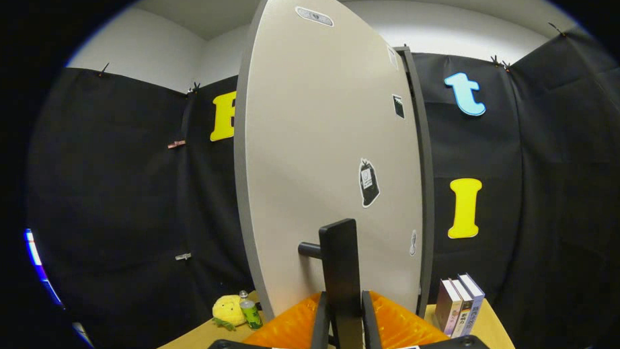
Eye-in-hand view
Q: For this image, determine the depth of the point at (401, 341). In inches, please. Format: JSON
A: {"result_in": 2.5}
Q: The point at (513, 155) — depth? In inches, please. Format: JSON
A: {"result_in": 26.4}
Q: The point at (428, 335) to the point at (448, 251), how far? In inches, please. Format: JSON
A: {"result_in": 37.1}
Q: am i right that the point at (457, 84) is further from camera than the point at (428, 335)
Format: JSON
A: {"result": true}
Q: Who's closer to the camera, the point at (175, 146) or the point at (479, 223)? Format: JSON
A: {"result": "point at (479, 223)"}
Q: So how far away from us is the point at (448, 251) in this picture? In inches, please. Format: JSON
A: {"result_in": 30.4}
